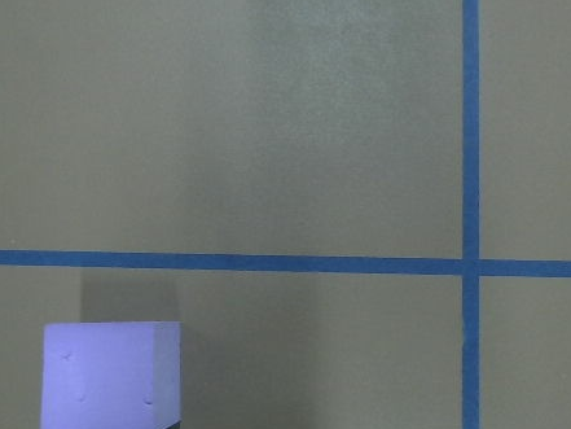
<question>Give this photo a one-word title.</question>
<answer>Block</answer>
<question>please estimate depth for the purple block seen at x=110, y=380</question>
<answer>about 0.310m</answer>
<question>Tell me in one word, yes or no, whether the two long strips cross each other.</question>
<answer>Yes</answer>
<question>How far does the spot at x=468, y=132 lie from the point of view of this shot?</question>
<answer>about 0.382m</answer>
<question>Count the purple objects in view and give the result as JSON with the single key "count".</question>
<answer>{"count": 1}</answer>
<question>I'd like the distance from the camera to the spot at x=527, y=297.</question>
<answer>about 0.363m</answer>
